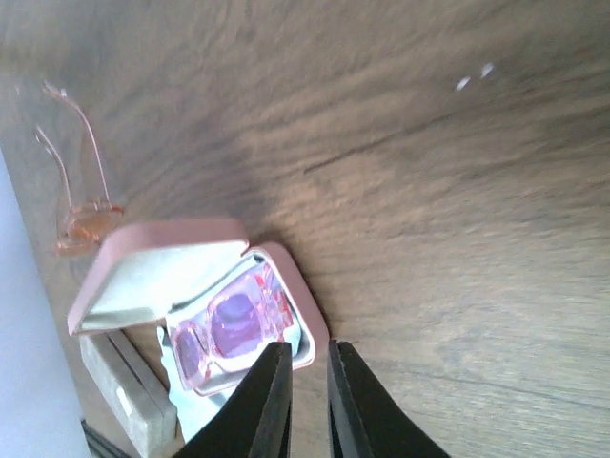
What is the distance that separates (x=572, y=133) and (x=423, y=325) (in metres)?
0.091

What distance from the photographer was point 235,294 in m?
0.210

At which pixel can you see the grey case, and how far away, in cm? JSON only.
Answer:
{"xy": [124, 401], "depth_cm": 36.9}

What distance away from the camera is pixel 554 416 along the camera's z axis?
0.132m

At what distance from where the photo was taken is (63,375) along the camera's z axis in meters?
0.712

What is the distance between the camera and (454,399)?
157mm

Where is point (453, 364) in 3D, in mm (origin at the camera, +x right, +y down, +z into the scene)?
(63, 56, 154)

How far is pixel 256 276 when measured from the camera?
201 millimetres

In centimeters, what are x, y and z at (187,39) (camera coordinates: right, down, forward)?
(-7.1, -11.6, 22.6)

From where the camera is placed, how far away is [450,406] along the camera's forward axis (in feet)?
0.523

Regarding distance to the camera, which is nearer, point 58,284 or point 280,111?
point 280,111

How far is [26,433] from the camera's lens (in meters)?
0.664

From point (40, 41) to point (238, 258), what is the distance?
15.03 inches

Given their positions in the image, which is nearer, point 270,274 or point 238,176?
point 270,274

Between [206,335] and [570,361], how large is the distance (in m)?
0.190

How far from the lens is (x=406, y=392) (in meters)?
0.173

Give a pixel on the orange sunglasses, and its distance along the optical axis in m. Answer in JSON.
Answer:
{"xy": [85, 221], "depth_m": 0.346}

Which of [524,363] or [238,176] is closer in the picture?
[524,363]

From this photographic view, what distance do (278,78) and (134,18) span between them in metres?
0.152
